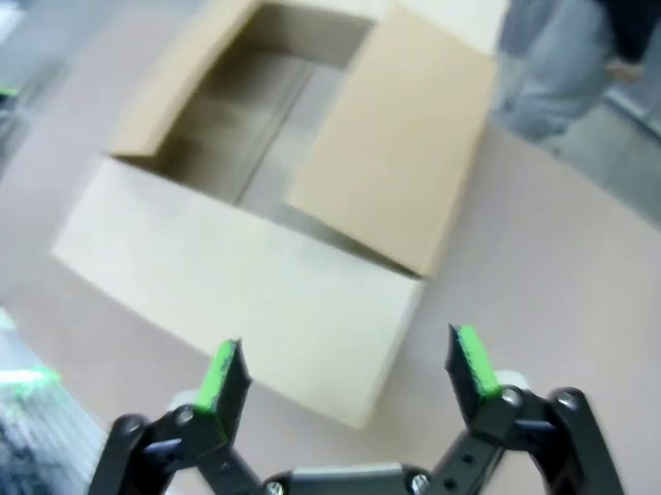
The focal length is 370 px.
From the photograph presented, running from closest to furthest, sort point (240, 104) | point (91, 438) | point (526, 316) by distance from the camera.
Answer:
point (526, 316)
point (240, 104)
point (91, 438)

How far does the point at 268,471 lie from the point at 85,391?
269mm

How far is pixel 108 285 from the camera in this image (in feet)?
1.030

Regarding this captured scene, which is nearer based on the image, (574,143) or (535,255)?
(535,255)

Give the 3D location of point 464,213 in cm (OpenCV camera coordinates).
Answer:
(15.0, -4.7, 40.5)

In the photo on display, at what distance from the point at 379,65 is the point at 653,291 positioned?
428mm

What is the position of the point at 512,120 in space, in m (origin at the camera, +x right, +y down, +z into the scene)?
(0.620, -0.462, 1.125)

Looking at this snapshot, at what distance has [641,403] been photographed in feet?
1.040

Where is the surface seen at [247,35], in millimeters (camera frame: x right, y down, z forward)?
(-120, -316, 467)

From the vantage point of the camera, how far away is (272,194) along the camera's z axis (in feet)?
1.415

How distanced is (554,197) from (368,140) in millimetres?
263

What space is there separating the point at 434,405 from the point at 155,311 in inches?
11.26

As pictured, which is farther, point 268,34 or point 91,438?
point 91,438

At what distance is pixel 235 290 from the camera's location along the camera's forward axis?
0.997ft

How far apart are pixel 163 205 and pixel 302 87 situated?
25.2 cm

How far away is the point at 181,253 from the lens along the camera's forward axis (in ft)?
1.050

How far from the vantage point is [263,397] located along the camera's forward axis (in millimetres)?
380

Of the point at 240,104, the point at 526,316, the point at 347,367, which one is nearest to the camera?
the point at 347,367

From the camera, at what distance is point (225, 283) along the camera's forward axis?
1.008 feet

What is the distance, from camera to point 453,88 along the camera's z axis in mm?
313

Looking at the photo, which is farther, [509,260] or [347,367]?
[509,260]

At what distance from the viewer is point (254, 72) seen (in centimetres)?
48.2

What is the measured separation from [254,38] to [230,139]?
16.2 cm
